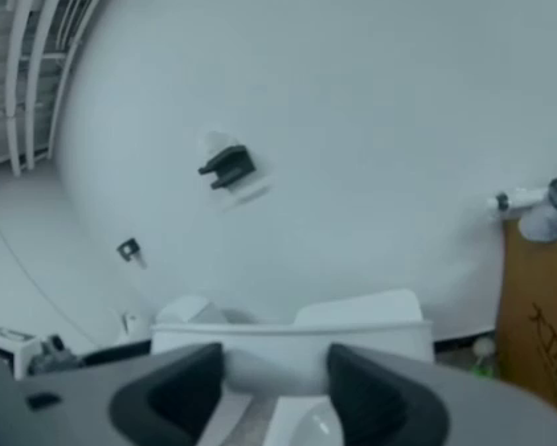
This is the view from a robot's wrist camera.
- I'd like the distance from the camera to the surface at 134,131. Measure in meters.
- Roughly 0.883 meters from the viewpoint.
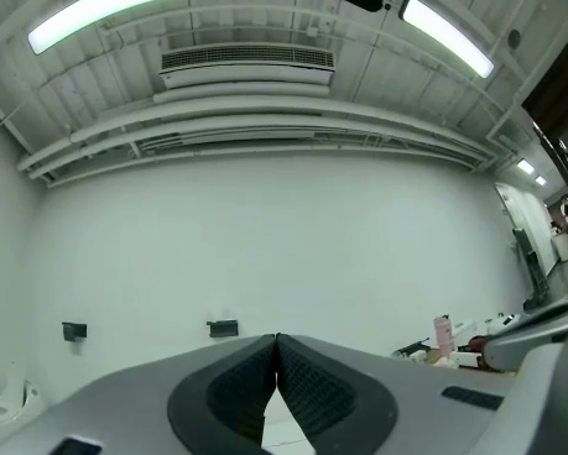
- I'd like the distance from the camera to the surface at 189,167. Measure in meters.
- Roughly 1.583 meters from the viewpoint.
